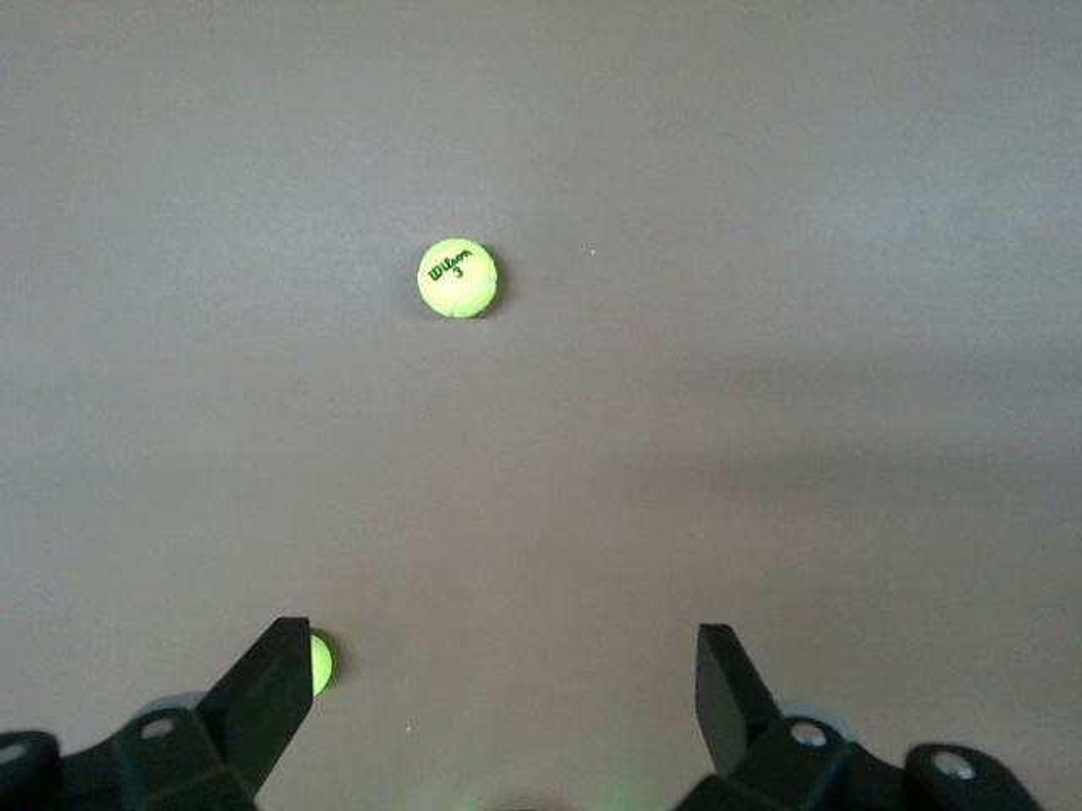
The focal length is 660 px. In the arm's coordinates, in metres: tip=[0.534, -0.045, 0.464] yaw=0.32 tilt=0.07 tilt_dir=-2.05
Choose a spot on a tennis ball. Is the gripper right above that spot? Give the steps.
Tennis ball: at (457, 277)
Where the gripper would land: (560, 410)
Offset right in the image ≈ -0.084 m
Offset up in the image ≈ 0.123 m
Image right, in the arm's axes = (cos(yaw), sin(yaw)) = (cos(0.32), sin(0.32)) = (0.949, 0.315)
Image up, in the arm's axes = (-sin(yaw), cos(yaw)) = (-0.315, 0.949)
Move = offset right * image right + offset up * image up = -0.084 * (0.949, 0.315) + 0.123 * (-0.315, 0.949) = (-0.118, 0.090) m
New position = tip + move = (0.534, -0.045) + (-0.118, 0.090) = (0.416, 0.045) m
Length of the move = sqrt((-0.118)^2 + 0.090^2) = 0.148 m
Lined up (within 0.02 m)? 0.148 >= 0.02, so no
